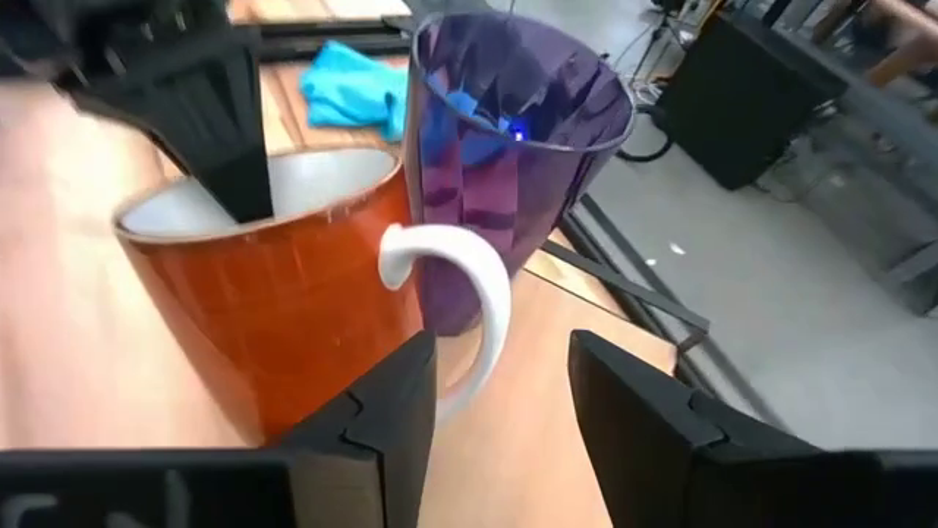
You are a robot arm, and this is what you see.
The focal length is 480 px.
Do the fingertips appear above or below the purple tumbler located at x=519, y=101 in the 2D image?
below
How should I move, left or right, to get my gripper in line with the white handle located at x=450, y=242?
left
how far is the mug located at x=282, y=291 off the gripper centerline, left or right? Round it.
6 cm left
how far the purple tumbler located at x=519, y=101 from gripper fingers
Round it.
~15 cm
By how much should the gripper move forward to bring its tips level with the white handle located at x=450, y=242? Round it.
~5 cm
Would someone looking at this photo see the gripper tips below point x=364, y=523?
no
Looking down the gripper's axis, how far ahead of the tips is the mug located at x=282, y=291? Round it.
~3 cm
